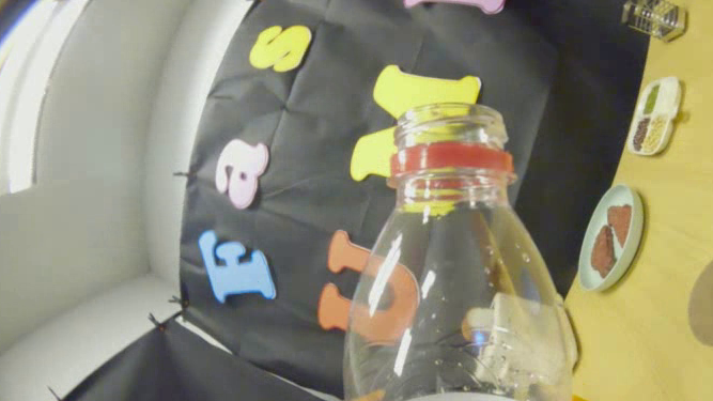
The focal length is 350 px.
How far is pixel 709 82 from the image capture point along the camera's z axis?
10.01 inches

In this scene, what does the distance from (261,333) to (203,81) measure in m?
1.176

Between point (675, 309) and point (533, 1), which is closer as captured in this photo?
point (675, 309)

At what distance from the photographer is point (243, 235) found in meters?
1.173

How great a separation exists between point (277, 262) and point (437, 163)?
1.077 metres

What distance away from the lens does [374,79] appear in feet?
3.004

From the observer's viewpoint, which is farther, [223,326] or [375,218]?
[223,326]

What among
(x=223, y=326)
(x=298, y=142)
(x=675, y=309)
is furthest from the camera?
(x=223, y=326)

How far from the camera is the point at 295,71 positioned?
1057mm

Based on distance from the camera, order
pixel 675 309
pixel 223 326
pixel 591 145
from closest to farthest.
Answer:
pixel 675 309, pixel 591 145, pixel 223 326

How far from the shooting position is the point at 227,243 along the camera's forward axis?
121.8 centimetres

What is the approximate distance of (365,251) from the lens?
928mm

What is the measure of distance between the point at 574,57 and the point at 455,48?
0.293 m

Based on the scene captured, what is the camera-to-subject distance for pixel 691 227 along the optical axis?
0.250 metres

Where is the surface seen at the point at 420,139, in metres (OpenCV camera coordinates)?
(0.015, -0.018, 0.086)

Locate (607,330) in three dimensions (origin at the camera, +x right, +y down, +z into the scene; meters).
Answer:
(0.341, 0.203, 0.361)

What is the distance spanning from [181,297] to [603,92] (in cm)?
171.6

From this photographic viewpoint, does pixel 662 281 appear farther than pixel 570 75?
No

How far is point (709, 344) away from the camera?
152mm

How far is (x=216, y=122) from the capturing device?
1.247 meters

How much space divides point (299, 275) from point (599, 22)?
116.4cm

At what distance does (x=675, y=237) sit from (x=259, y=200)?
3.578 ft

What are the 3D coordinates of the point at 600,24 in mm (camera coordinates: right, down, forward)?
(539, -548, 613)
